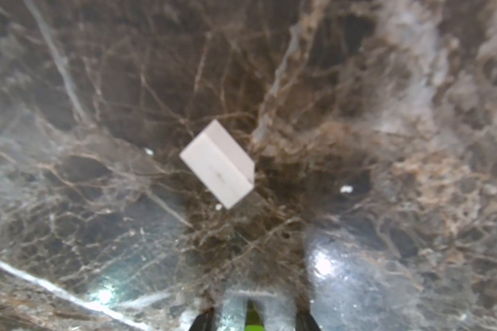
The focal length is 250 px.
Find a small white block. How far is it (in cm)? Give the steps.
Location: (215, 157)
Edges: (196, 136), (247, 193)
Size in the image = sqrt((247 - 196)^2 + (193 - 136)^2) = 76 px
Actual size: about 1.6 cm
Distance from the camera = focal length * actual size / size in the image = 250 * 1.6 / 76 = 5.3 cm
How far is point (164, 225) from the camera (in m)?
0.080
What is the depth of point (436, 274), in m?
0.085
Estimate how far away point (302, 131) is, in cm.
6.8
